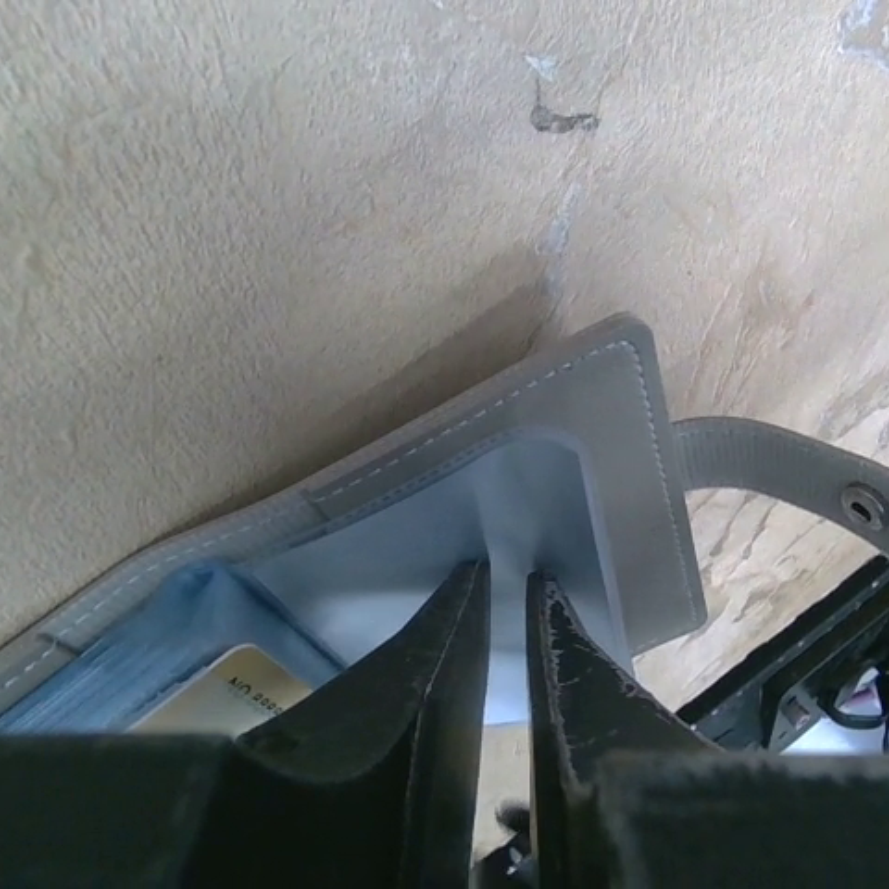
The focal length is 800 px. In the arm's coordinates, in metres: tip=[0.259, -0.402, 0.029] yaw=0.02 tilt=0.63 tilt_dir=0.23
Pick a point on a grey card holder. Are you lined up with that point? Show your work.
Grey card holder: at (534, 480)
Where the gripper would land if lowered vertically: (454, 522)
Error right in the image ~ 0.007 m
Error up in the image ~ 0.021 m
Image right, in the arm's axes = (cos(yaw), sin(yaw)) = (cos(0.02), sin(0.02)) = (1.000, 0.020)
Image up, in the arm's axes = (-sin(yaw), cos(yaw)) = (-0.020, 1.000)
Move = error right * image right + error up * image up = 0.007 * (1.000, 0.020) + 0.021 * (-0.020, 1.000) = (0.007, 0.021) m
Goal = tip + move = (0.259, -0.402) + (0.007, 0.021) = (0.266, -0.381) m
Distance to move = sqrt(0.007**2 + 0.021**2) = 0.022 m
Lined up (within 0.02 m)? 0.022 >= 0.02, so no
